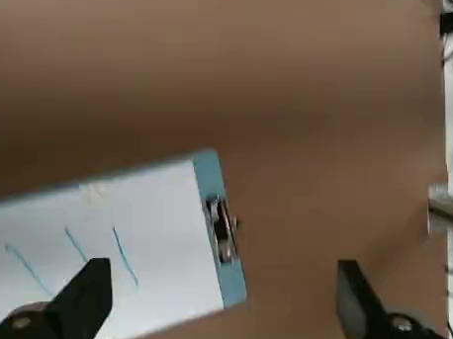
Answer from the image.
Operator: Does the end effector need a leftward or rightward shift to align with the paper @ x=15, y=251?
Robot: left
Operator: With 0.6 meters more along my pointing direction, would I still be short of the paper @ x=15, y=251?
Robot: nope
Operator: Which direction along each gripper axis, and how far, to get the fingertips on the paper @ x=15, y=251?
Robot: left 0.273 meters, then down 0.119 meters, then forward 0.281 meters
